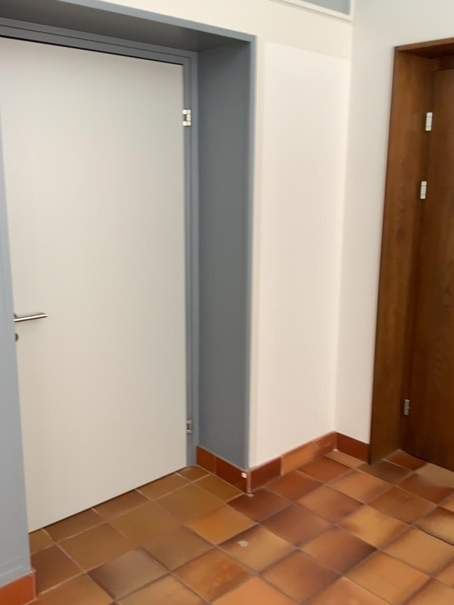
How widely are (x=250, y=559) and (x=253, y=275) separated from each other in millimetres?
1258

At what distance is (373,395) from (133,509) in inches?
55.3

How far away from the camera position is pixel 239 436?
307cm

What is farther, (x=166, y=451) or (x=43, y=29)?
(x=166, y=451)

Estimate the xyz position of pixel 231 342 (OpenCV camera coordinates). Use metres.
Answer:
(0.02, 0.20, 2.99)

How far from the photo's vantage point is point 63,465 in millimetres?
2780

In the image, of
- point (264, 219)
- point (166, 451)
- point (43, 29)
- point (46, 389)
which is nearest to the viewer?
point (43, 29)

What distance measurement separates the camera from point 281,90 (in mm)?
2796

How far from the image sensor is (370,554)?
8.34ft

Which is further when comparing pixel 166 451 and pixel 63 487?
pixel 166 451

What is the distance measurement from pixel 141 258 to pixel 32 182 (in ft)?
2.14

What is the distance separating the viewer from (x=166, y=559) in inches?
98.3

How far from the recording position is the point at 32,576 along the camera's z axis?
2.39 meters

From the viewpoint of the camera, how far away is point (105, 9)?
6.94 ft

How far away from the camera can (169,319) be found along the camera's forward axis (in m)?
3.07

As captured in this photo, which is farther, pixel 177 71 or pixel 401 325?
pixel 401 325

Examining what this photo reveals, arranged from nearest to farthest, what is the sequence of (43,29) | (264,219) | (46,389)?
(43,29) < (46,389) < (264,219)

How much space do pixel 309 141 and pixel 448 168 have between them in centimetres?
74

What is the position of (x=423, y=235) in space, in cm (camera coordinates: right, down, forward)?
(106, -36, 317)

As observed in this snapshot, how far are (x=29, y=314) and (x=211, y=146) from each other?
1153 millimetres

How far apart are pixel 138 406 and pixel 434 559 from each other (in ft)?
5.02

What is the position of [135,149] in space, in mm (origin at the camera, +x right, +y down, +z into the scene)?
(-424, -714, 2750)

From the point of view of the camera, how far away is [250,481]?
3.10m
